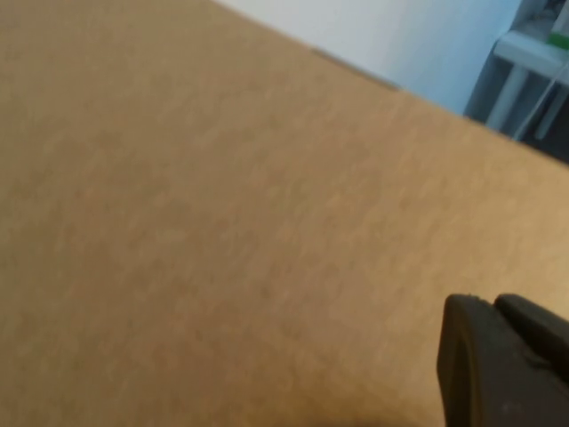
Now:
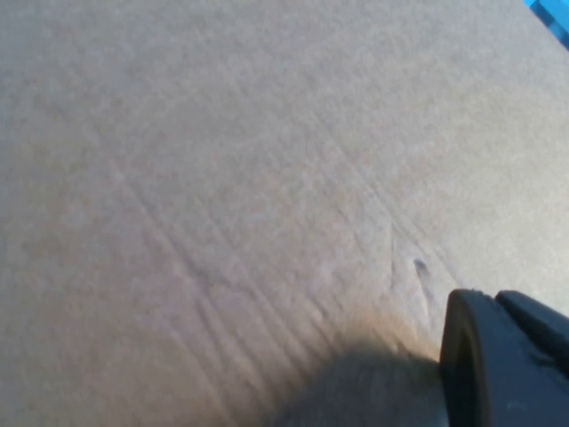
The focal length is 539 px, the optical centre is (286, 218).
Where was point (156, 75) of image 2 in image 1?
[103, 361]
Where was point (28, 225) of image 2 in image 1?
out of view
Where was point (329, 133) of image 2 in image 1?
[296, 347]
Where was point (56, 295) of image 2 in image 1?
out of view
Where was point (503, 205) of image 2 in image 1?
hidden
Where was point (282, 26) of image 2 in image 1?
[223, 247]
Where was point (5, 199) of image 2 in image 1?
out of view
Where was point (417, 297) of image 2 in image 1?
out of view
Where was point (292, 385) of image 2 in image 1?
out of view
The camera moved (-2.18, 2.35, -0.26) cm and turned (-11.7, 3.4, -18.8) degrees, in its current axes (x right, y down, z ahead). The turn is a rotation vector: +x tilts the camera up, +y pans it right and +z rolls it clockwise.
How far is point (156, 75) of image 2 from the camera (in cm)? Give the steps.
In image 1: (103, 361)
Lens distortion: small
With the camera's turn undone = (103, 361) rotated by (11.7, -3.4, 18.8) degrees = (52, 180)
Shift in y = 180 − 75 = 105 px
Pixels from centre = 180 − 218 = -38 px
Depth = (focal length × move down − pixels from centre × move ahead) ÷ shift = (539 × 2.35 − (-38) × (-0.26)) ÷ 105 = (1266.65 − 9.88) ÷ 105 = 1256.77 ÷ 105 = 12.0 cm
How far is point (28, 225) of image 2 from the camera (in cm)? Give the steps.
In image 1: out of view, so can't triangulate
Depth by eye ≈ 9.2 cm
